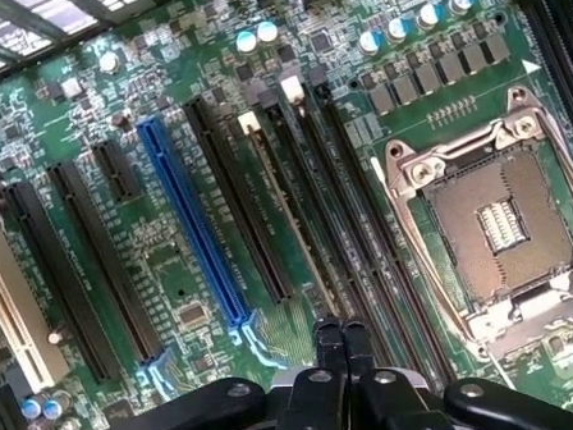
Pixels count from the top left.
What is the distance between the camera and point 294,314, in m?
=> about 0.215 m
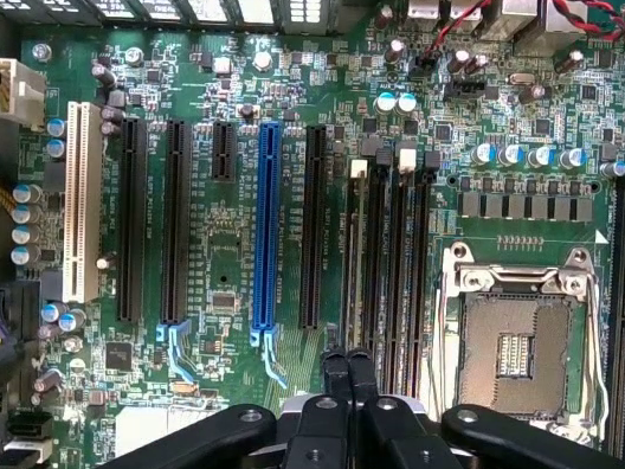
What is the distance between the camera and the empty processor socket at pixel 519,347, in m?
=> about 0.213 m
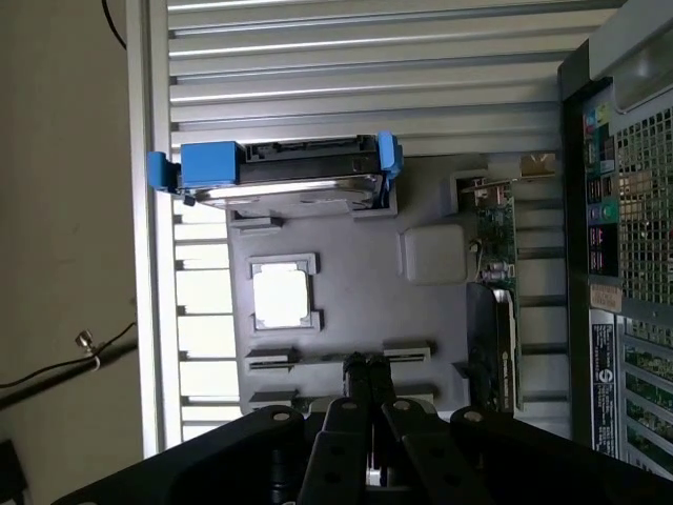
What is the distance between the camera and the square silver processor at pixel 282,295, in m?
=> about 0.329 m
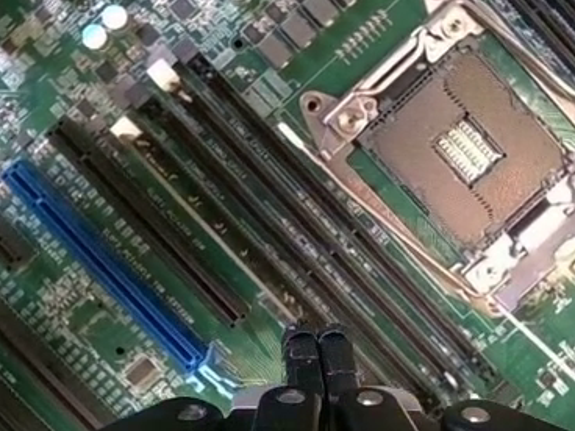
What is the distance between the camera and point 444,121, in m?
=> about 0.206 m
